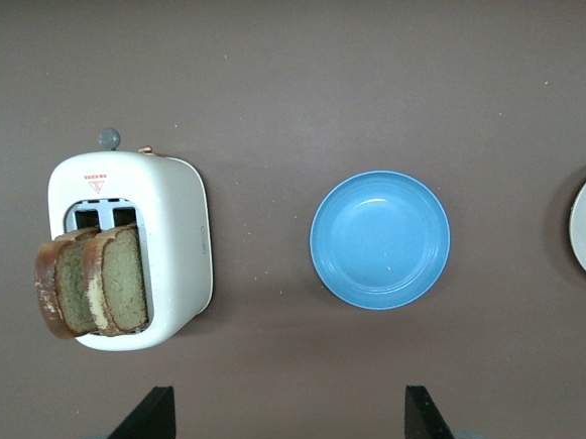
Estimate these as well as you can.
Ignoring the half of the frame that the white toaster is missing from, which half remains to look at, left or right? Left.
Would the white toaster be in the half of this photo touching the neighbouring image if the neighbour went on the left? Yes.
